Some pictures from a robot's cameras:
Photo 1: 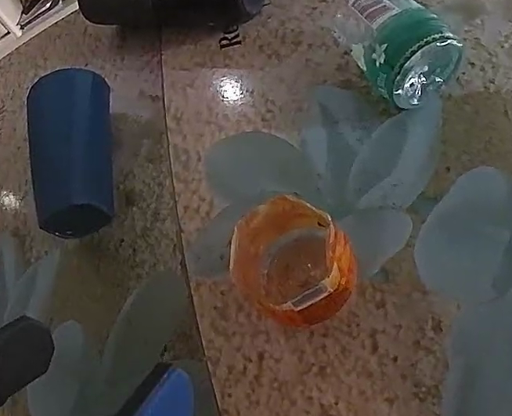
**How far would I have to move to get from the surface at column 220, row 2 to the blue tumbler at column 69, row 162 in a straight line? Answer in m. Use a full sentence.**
The distance from the surface at column 220, row 2 to the blue tumbler at column 69, row 162 is 0.174 m.

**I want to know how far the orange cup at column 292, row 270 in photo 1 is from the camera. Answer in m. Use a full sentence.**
The depth of the orange cup at column 292, row 270 in photo 1 is 0.279 m.

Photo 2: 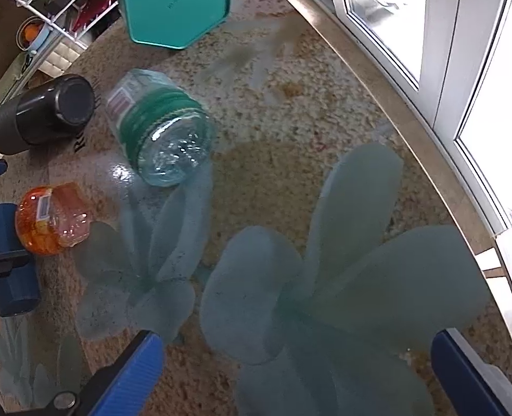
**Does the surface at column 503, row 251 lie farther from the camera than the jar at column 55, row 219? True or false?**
true

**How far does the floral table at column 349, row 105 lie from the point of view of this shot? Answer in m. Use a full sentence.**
The distance between the camera and the floral table at column 349, row 105 comes out to 0.210 m.

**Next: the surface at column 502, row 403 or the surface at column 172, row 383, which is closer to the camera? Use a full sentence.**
In the comparison between the surface at column 502, row 403 and the surface at column 172, row 383, the closer to the camera is the surface at column 502, row 403.

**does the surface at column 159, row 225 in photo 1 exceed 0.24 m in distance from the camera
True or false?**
true

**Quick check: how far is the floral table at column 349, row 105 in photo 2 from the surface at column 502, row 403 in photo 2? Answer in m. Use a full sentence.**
The segment joining the floral table at column 349, row 105 in photo 2 and the surface at column 502, row 403 in photo 2 has a length of 0.201 m.

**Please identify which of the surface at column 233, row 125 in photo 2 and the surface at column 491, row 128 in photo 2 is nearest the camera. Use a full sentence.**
Of the two, the surface at column 233, row 125 in photo 2 and the surface at column 491, row 128 in photo 2, the one nearest the camera is the surface at column 233, row 125 in photo 2.

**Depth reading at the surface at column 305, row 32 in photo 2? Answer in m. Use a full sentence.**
The distance between the lens and the surface at column 305, row 32 in photo 2 is 0.239 m.

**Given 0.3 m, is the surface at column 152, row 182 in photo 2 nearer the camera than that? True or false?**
true

